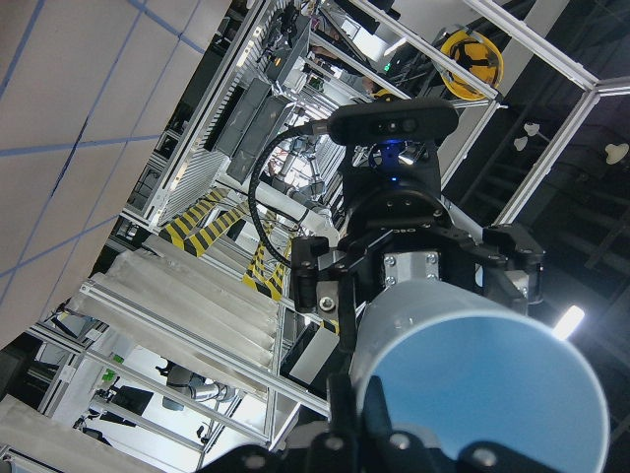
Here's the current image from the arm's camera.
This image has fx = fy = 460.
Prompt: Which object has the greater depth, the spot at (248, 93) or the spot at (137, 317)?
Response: The spot at (248, 93)

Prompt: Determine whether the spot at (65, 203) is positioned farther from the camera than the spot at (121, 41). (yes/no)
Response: Yes

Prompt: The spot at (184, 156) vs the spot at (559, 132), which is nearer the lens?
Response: The spot at (559, 132)

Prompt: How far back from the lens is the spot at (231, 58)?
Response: ~5.6ft

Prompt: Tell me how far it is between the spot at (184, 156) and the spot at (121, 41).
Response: ~3.8ft

